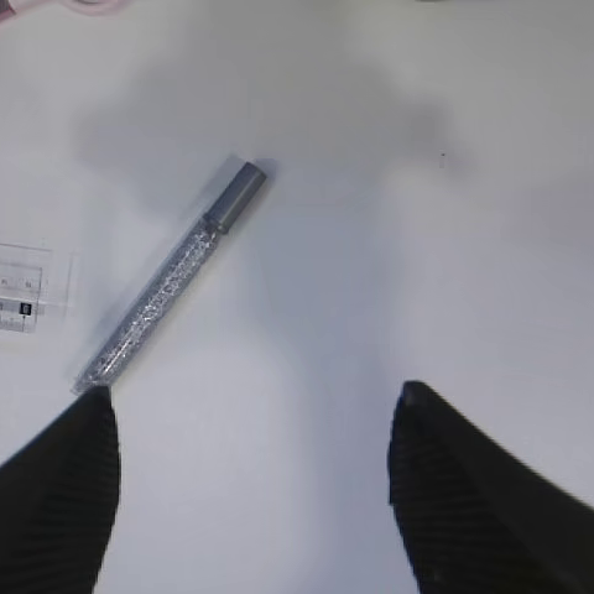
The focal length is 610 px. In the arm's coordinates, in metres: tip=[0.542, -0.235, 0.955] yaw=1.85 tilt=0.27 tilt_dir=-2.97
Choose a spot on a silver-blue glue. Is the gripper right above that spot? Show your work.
Silver-blue glue: pixel (171, 279)
Going straight down, the gripper lands at: (235, 275)
Offset right in the image ≈ -0.028 m
Offset up in the image ≈ 0.000 m
Image right, in the arm's axes = (cos(yaw), sin(yaw)) = (cos(1.85), sin(1.85)) = (-0.276, 0.961)
Image up, in the arm's axes = (-sin(yaw), cos(yaw)) = (-0.961, -0.276)
Move = offset right · image right + offset up · image up = -0.028 · (-0.276, 0.961) + 0.000 · (-0.961, -0.276) = (0.008, -0.027) m
Target = tip + move = (0.542, -0.235) + (0.008, -0.027) = (0.550, -0.262) m
Length of the move = √(0.008² + (-0.027)²) = 0.028 m
Lined up (within 0.02 m)? 0.028 ≥ 0.02, so no
